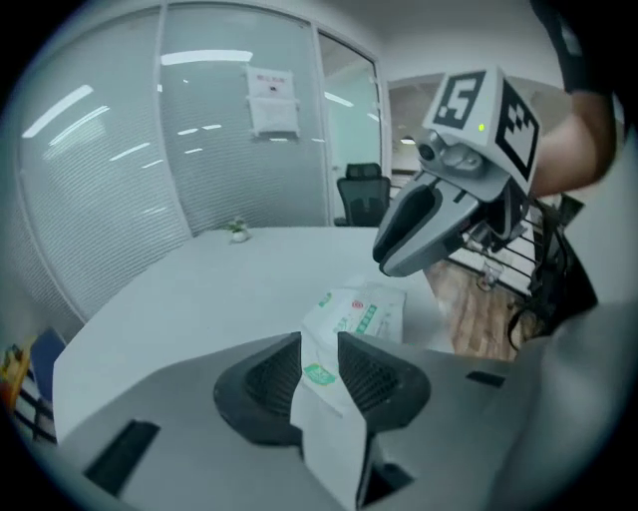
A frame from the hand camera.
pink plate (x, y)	pink plate not found
